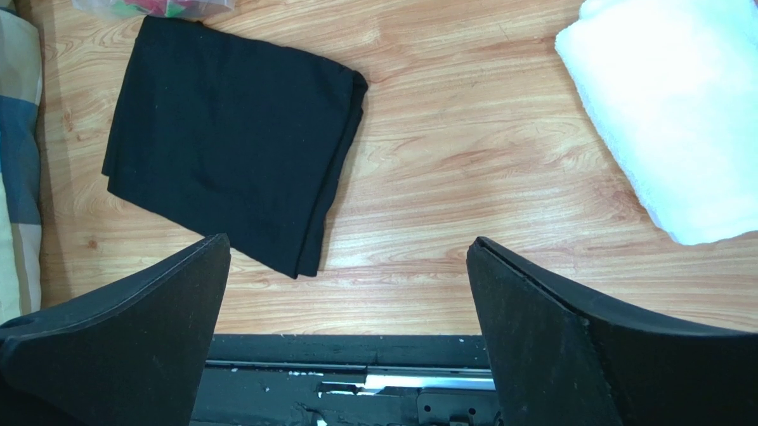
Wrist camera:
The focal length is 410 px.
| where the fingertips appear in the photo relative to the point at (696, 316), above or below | above |
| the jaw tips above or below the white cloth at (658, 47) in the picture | below |
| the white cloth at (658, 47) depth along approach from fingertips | 0.17 m |
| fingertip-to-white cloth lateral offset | right: 0.21 m |
